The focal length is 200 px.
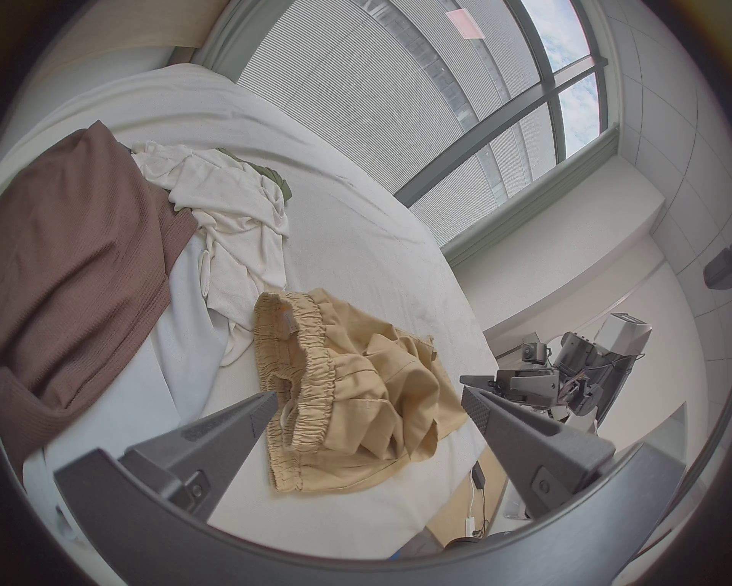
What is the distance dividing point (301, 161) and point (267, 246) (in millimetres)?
419

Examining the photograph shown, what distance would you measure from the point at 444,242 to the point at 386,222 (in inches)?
54.45

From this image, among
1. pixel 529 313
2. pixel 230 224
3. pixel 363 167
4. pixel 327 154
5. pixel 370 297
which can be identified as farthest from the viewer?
pixel 529 313

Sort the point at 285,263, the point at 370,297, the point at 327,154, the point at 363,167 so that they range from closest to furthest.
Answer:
the point at 285,263 < the point at 370,297 < the point at 327,154 < the point at 363,167

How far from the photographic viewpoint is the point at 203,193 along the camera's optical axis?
181 mm

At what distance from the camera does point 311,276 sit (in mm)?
316

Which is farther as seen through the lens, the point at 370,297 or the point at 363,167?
the point at 363,167

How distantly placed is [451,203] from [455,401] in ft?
5.287

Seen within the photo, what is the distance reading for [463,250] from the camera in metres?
1.895

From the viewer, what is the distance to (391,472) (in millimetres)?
212

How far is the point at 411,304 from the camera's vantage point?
0.534 m

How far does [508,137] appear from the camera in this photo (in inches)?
40.59

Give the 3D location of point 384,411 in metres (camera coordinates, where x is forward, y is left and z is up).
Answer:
(0.167, -0.018, -0.109)

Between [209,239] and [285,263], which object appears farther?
[285,263]

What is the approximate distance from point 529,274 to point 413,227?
1.459 m

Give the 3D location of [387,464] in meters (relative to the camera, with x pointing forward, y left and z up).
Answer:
(0.211, -0.029, -0.228)

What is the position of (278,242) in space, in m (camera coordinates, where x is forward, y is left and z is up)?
(0.264, 0.123, 0.073)

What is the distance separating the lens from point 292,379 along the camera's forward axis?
0.553 feet

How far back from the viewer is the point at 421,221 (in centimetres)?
151.8

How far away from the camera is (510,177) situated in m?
1.343

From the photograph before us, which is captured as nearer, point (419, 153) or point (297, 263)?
point (297, 263)

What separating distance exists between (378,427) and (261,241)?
0.824 feet

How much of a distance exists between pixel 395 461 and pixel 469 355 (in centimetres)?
56.4
